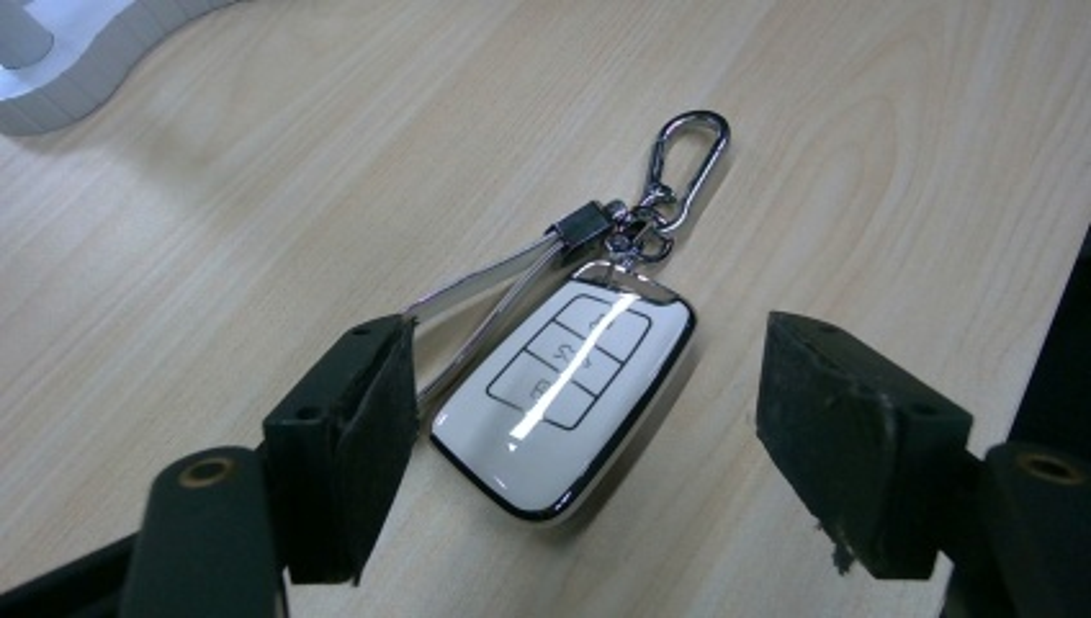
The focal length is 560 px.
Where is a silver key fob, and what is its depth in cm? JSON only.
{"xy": [539, 418], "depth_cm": 12.6}
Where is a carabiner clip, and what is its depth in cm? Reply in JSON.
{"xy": [703, 119], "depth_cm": 17.2}
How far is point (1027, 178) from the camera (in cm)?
15.9
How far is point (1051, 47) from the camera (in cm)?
17.8
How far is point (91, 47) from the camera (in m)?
0.20
